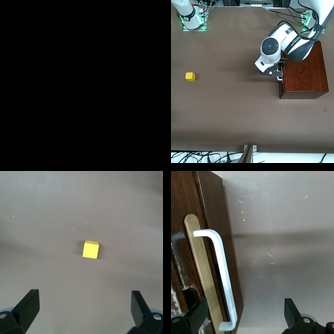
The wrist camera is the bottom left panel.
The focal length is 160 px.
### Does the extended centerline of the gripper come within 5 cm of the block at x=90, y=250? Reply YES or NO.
YES

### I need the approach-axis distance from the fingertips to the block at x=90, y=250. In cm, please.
37.0 cm

